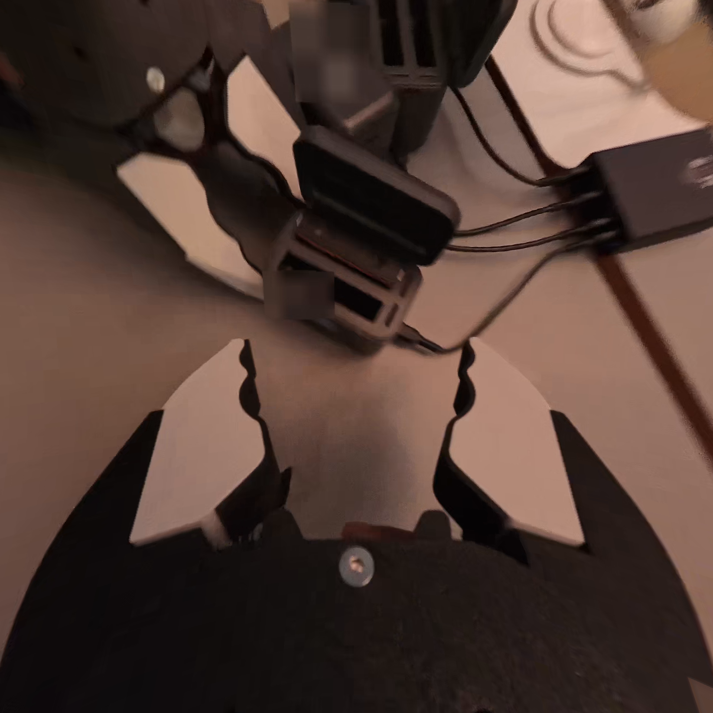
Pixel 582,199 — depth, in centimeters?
Close to 20.6 cm.
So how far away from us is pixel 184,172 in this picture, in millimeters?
Somewhere near 137 mm.
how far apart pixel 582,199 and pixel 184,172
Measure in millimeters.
~246 mm
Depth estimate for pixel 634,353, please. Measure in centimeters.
About 21.3 cm from the camera.
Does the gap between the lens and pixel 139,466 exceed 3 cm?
Yes
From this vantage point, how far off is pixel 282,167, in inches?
Around 6.0 in.
